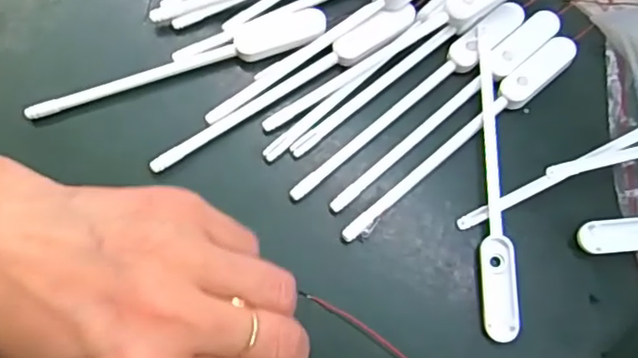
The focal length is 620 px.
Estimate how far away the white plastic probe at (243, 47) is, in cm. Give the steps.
Edge pixels: (28, 119), (325, 19)
Real size ~ 14.9 cm
Size in pixels = sqrt((325 - 28)**2 + (119 - 19)**2) = 313 px
Distance from the camera = focal length * real size / size in pixels = 620 * 14.9 / 313 = 29.5 cm
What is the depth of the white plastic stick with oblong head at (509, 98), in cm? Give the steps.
Edge pixels: (343, 240), (572, 41)
Real size ~ 14.1 cm
Size in pixels = sqrt((572 - 343)**2 + (240 - 41)**2) = 303 px
Distance from the camera = focal length * real size / size in pixels = 620 * 14.1 / 303 = 28.9 cm
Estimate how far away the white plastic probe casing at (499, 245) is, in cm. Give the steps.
Edge pixels: (481, 27), (503, 343)
Real size ~ 14.6 cm
Size in pixels = sqrt((503 - 481)**2 + (343 - 27)**2) = 317 px
Distance from the camera = focal length * real size / size in pixels = 620 * 14.6 / 317 = 28.6 cm
